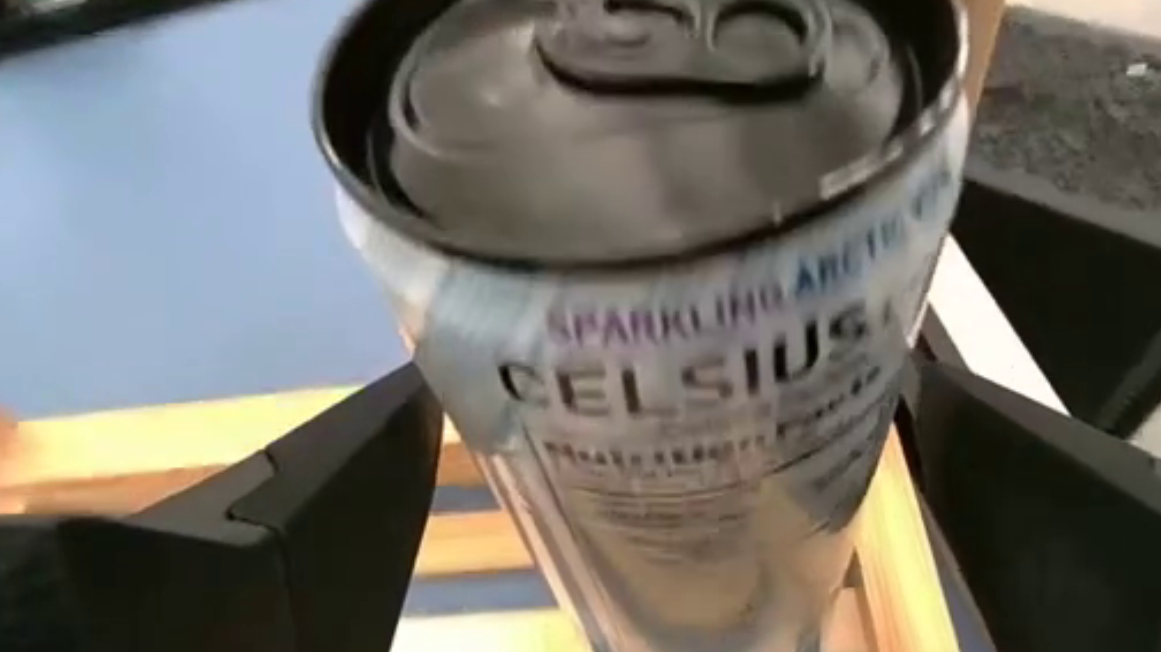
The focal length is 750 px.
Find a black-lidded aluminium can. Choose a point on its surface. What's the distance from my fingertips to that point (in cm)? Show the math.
Where the fingertips would meet: pixel (687, 396), depth ~ 10.9 cm
Black-lidded aluminium can: pixel (641, 111), depth ~ 7.3 cm
Forward = object depth - fingertip depth = 7.3 - 10.9 = -3.6 cm
Right of the fingertips ~ -0.8 cm
Down from the fingertips ~ -3.4 cm
Total distance = sqrt(forward**2 + right**2 + down**2) = sqrt((-3.6)**2 + (-0.8)**2 + (-3.4)**2) = 5.0 cm
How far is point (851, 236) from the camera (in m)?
0.060
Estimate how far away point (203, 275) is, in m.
0.279
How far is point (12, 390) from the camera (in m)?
0.257
